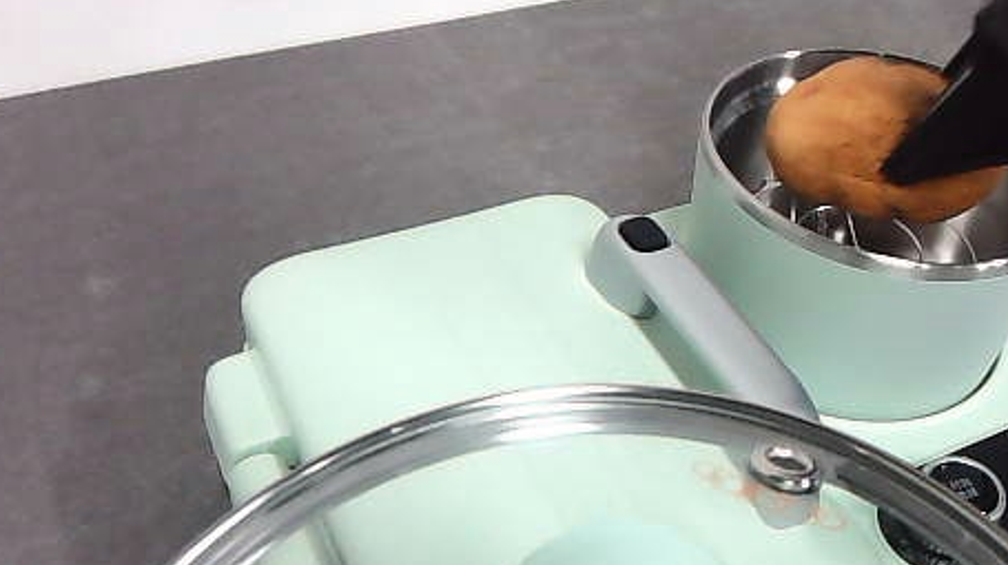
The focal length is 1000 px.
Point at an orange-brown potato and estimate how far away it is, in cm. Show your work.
Pixel: (831, 134)
Edge pixels: (868, 215), (906, 63)
Apparent size = sqrt((906 - 868)^2 + (215 - 63)^2) = 157 px
Real size: about 6.7 cm
Depth = focal length * real size / apparent size = 1000 * 6.7 / 157 = 42.7 cm
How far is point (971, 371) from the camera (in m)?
0.423
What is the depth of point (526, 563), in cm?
11.3
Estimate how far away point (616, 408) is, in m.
0.192
